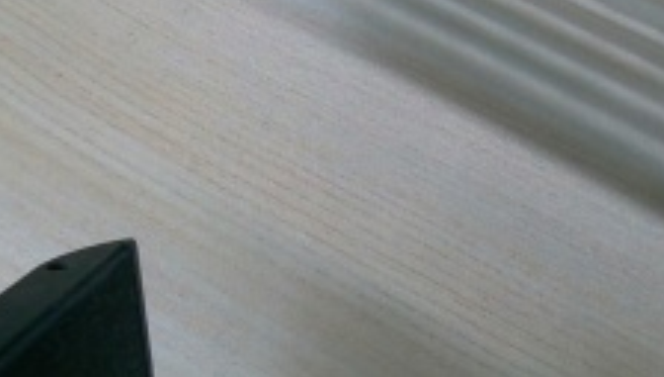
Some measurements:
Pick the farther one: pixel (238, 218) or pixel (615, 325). pixel (238, 218)
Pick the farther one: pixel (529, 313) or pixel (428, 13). pixel (428, 13)
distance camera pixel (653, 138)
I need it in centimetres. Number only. 12.6
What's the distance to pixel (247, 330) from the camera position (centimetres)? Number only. 13.2
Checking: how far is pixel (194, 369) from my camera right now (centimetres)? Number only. 13.2
